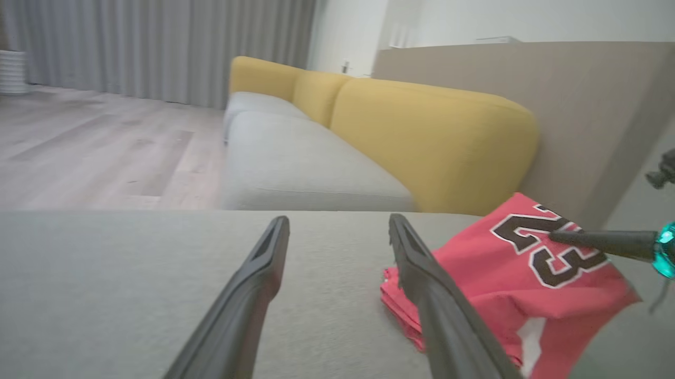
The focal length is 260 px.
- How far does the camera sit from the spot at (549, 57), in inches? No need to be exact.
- About 32 inches.
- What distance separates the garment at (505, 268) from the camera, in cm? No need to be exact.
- It's 27 centimetres away.
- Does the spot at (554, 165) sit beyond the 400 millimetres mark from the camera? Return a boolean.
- true
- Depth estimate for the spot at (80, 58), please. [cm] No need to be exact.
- Maybe 268 centimetres.
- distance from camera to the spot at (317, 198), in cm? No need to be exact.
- The spot at (317, 198) sits about 68 centimetres away.
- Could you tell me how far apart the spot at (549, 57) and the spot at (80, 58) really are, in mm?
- ~4155 millimetres
